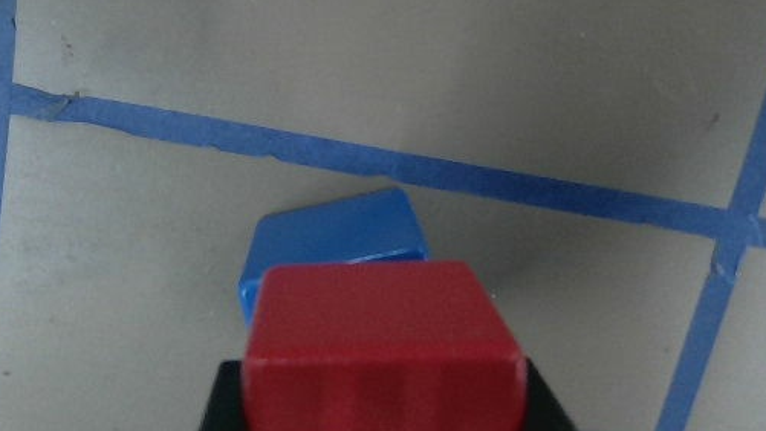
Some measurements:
In the plane at right angles to the fingers, the tool must move to align with the blue block seen at (373, 225) by 0.3 centimeters right and 3.0 centimeters up.
The move that takes the tool tip to the red block seen at (384, 369), in its own frame, is 0.0 centimeters right, 1.8 centimeters up and 2.5 centimeters back.
Depth-wise, along the approach, the blue block seen at (373, 225) lies in front of the fingers by 3.9 centimeters.
